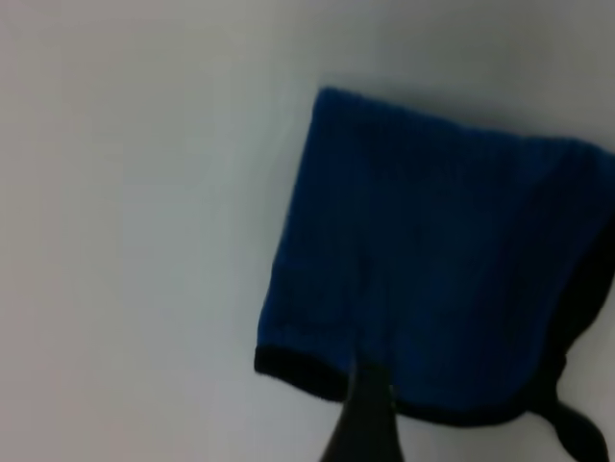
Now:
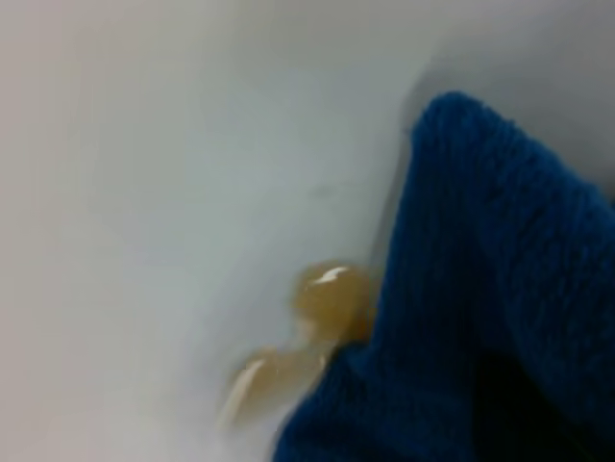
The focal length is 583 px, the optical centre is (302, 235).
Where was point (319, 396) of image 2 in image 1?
on the gripper
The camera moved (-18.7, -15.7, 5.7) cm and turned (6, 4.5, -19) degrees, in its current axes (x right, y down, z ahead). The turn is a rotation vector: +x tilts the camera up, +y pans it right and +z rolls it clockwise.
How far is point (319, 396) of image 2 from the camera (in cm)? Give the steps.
Same point in image 1: it moves with the camera, so can't triangulate
Estimated depth ~ 11.0 cm
